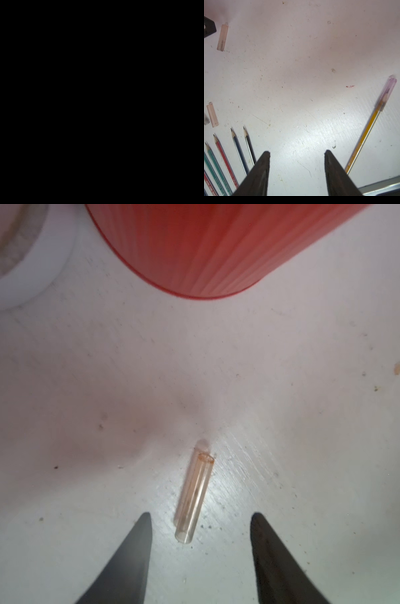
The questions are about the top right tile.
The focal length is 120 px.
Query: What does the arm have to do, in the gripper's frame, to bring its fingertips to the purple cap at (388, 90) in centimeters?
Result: Estimate: 14.0 centimetres to the right, 0.4 centimetres up and 10.4 centimetres forward.
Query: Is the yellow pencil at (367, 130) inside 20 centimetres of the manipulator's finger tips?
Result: yes
